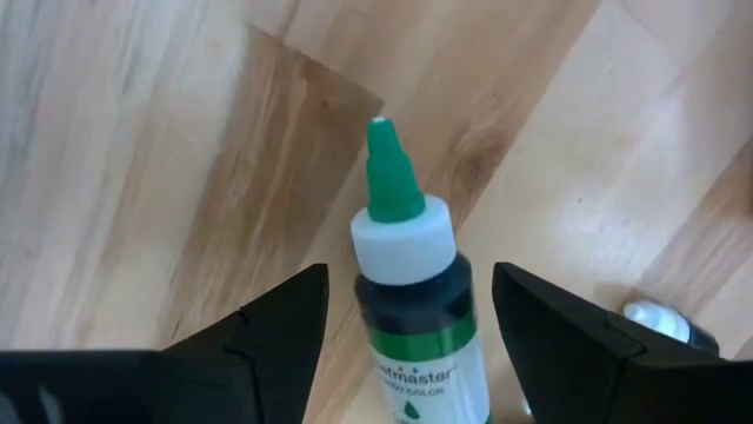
horizontal and vertical TCP correction for the green cap at (395, 196) = Left 1 cm; up 3 cm.
Up/down (gripper camera) from the gripper's centerline to the white cap at (406, 252) = Up.
